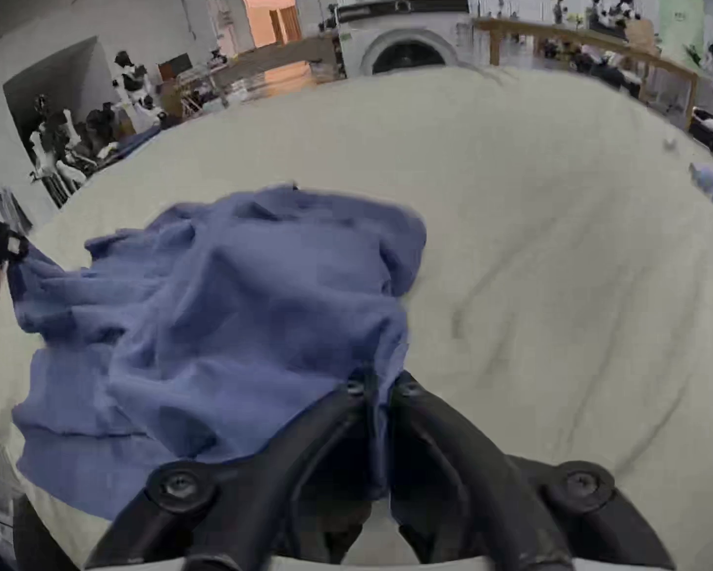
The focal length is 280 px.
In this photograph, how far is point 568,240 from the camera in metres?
0.185

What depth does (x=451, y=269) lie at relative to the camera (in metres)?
0.194

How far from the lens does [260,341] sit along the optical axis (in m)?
0.152

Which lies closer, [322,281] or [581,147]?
[322,281]

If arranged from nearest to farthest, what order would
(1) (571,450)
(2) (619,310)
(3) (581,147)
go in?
(1) (571,450), (2) (619,310), (3) (581,147)

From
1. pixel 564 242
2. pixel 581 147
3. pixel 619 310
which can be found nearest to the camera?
pixel 619 310

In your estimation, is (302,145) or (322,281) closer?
(322,281)

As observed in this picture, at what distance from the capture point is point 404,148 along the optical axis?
1.033 feet

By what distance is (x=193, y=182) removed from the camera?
1.241ft

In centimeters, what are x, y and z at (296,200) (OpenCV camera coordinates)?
(-4.9, -6.6, 21.1)

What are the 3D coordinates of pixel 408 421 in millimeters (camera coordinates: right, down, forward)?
(14, 40, 76)

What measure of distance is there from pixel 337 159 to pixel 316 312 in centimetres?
24.7

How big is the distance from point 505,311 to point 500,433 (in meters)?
0.078

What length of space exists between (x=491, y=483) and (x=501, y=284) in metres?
0.154

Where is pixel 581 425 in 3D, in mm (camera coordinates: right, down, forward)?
(122, 84, 110)

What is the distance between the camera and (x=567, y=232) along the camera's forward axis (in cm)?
18.9

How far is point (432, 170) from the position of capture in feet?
0.900

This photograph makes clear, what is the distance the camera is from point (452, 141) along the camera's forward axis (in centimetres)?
30.8

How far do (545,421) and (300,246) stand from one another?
17.6cm

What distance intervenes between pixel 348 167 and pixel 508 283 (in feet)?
0.734

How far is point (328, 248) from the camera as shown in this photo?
16.8 centimetres

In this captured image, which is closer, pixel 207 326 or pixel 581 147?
pixel 207 326

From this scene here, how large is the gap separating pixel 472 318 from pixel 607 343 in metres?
0.098
